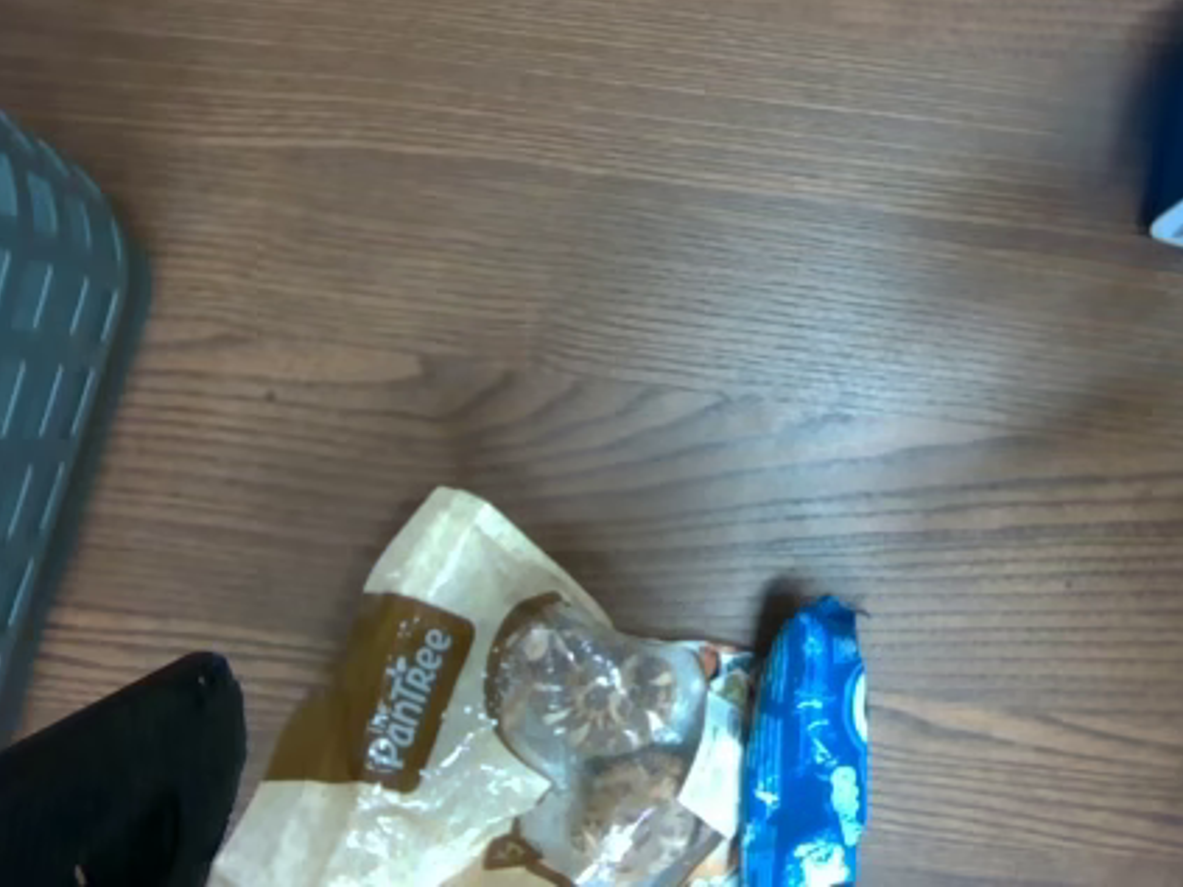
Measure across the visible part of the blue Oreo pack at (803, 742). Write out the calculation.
True size ~ 4.5 cm
Endpoints: (750, 742), (865, 742)
Size in pixels = 865 - 750 = 115 px
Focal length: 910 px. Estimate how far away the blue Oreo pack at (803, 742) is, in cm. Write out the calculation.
Distance = focal length * true size / size in pixels = 910 * 4.5 / 115 = 35.6 cm
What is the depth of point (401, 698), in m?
0.339
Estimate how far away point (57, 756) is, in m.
0.070
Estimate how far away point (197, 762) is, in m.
0.087
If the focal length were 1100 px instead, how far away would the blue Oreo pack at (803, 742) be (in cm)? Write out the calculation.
Distance = focal length * true size / size in pixels = 1100 * 4.5 / 115 = 43.0 cm
